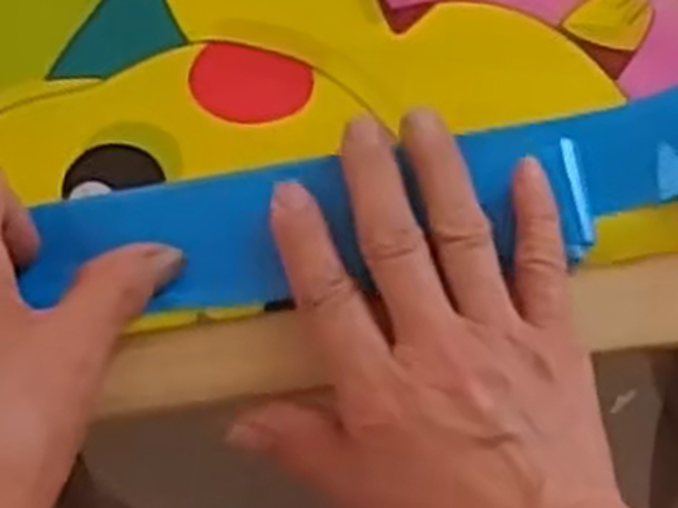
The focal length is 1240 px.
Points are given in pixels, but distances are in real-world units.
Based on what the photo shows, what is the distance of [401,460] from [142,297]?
10.8cm

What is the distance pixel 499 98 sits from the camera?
0.458m

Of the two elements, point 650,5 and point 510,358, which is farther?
point 650,5

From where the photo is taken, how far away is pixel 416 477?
0.383m

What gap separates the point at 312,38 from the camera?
1.525 feet

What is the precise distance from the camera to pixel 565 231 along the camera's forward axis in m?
0.435

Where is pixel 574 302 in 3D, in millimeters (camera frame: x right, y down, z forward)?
(81, 17, 426)

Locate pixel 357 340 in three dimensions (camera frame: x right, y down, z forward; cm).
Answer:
(0.6, 2.9, 40.3)

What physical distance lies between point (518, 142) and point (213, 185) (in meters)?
0.111

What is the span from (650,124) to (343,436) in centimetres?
15.9

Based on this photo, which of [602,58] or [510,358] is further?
[602,58]

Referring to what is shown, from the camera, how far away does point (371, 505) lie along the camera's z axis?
38.7 centimetres

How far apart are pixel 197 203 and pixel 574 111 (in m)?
0.141

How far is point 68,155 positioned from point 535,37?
0.176 meters

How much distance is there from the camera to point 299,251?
1.390ft

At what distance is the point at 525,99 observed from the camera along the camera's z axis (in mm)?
458

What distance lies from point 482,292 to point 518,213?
1.51 inches

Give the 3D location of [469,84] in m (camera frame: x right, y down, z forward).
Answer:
(0.047, -0.061, 0.460)

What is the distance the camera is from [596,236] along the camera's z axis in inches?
17.07

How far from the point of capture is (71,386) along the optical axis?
38.7 centimetres
